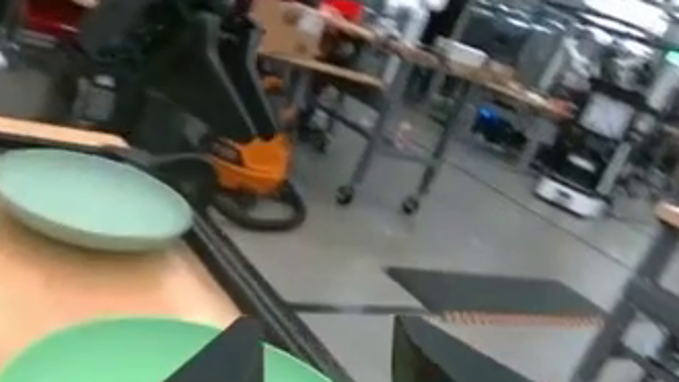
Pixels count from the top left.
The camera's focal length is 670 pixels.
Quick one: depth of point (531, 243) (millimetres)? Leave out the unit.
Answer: 4769
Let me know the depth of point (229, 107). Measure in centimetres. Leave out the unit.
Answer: 39.5
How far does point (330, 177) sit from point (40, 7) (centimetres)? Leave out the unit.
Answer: 203.4
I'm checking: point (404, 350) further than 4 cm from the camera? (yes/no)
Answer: yes
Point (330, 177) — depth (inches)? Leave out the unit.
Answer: 174.7
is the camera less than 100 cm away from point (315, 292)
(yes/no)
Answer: no
